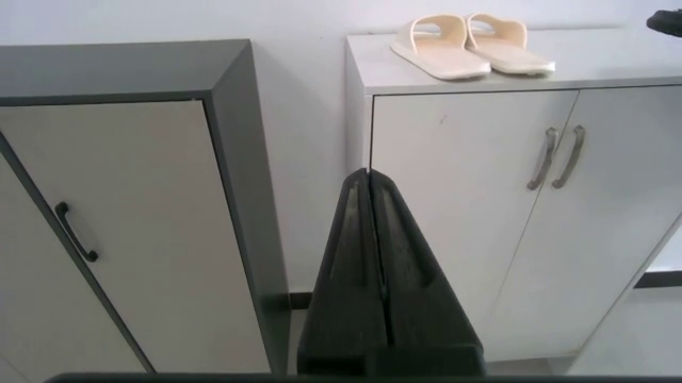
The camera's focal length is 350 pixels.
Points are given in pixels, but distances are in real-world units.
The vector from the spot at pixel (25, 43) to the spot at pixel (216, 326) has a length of 567 millimeters.
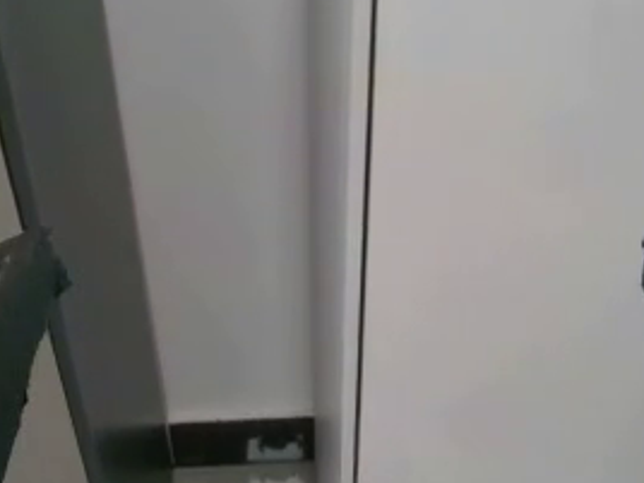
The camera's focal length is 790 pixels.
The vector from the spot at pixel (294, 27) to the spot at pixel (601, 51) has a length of 296 millimeters.
